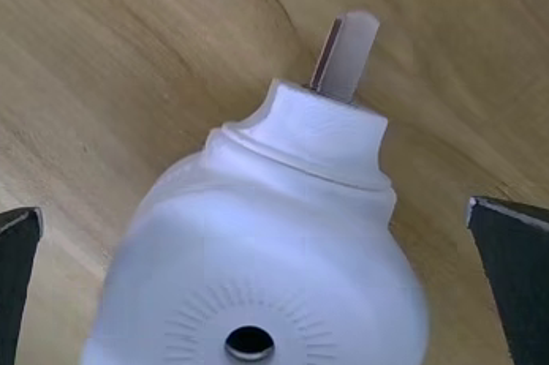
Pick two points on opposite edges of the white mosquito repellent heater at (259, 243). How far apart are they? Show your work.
True size ≈ 4.4 cm
Endpoints: (141, 204), (423, 298)
Size in the image = √((423 − 141)² + (298 − 204)²) = 297 px
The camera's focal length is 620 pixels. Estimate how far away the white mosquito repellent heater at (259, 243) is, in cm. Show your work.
Distance = focal length × true size / size in the image = 620 × 4.4 / 297 = 9.2 cm
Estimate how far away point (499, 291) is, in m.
0.094
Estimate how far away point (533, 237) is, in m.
0.085
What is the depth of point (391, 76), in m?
0.121
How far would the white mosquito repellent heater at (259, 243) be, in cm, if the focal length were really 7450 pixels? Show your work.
Distance = focal length × true size / size in the image = 7450 × 4.4 / 297 = 110.4 cm
